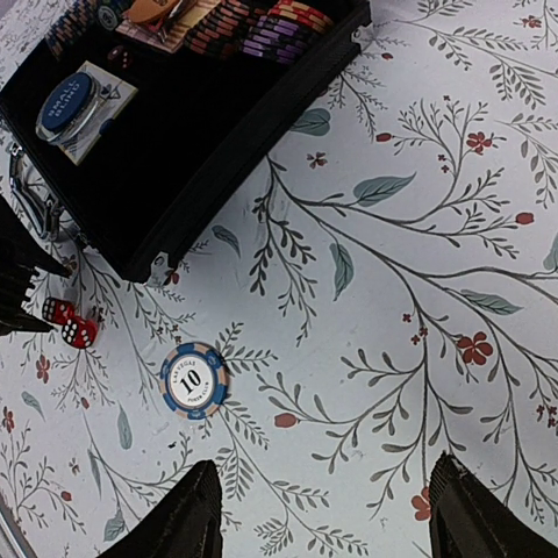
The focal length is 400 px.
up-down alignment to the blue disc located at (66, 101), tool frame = 105 mm up.
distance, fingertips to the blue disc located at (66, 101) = 279 mm.
